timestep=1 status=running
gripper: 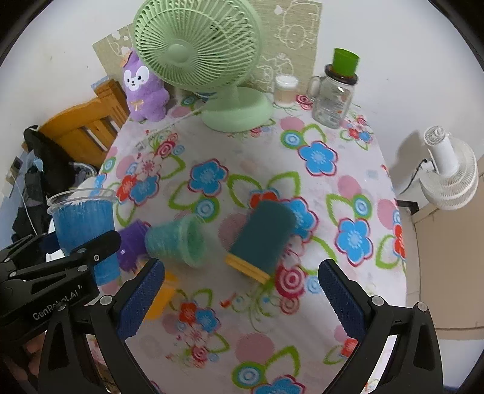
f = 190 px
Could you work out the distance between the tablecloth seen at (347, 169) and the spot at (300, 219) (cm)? Looks like 15.4 centimetres.
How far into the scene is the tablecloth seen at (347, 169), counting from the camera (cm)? About 32.5 centimetres from the camera.
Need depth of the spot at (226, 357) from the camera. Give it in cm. Its depth is about 21.6 centimetres.
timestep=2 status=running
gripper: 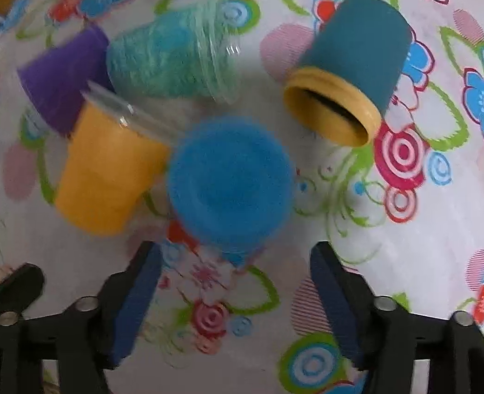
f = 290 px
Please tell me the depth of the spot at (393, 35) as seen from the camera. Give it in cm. 15.2 centimetres.
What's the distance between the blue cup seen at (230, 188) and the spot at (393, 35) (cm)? 15.5 centimetres or so.
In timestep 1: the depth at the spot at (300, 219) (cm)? I'd estimate 29.5 centimetres.
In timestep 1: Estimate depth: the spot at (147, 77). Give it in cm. Somewhere near 32.8 centimetres.
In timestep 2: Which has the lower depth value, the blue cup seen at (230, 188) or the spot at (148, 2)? Pretty sure it's the blue cup seen at (230, 188).
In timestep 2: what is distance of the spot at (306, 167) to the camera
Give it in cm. It's about 19.7 centimetres away.
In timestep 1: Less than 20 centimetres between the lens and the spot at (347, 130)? no
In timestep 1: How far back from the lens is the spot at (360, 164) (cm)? Estimated at 32.9 centimetres.
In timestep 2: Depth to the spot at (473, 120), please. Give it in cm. Looks like 19.2 centimetres.
